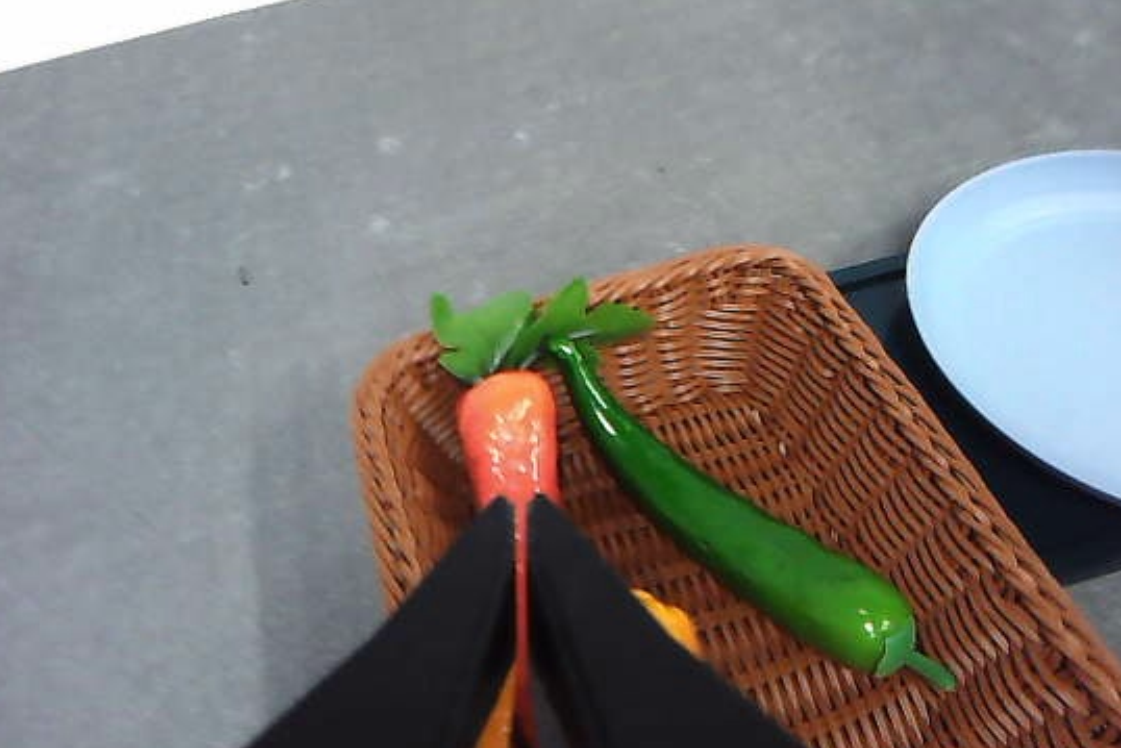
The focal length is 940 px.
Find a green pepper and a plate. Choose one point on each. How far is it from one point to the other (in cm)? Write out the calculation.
Green pepper: pixel (813, 588), depth ≈ 31.4 cm
Plate: pixel (1040, 265), depth ≈ 44.4 cm
Offset across the image ≈ 18.1 cm
Depth offset = 44.4 - 31.4 = 13.0 cm
Distance = √(offset across the image² + depth offset²) = √(18.1² + 13.0²) = 22.3 cm
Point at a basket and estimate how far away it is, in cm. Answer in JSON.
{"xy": [759, 374], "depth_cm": 40.2}
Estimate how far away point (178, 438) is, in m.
0.45
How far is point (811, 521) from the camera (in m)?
0.36
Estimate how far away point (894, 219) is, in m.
0.48
